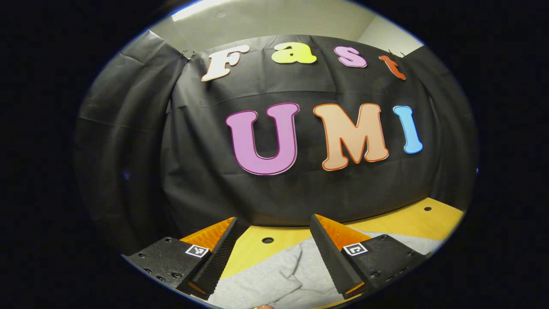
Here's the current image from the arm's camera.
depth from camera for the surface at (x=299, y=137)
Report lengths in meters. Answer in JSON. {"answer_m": 0.532}
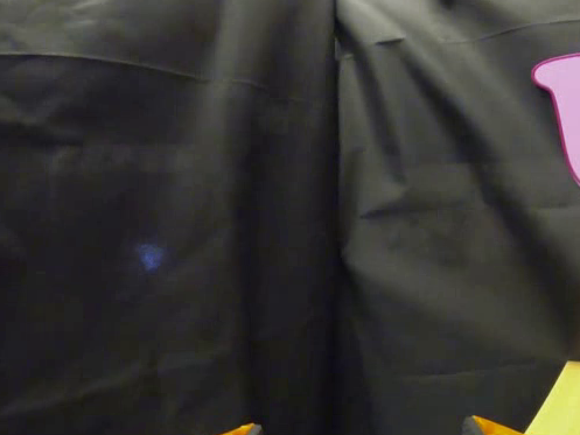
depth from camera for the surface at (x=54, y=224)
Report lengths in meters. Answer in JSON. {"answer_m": 0.307}
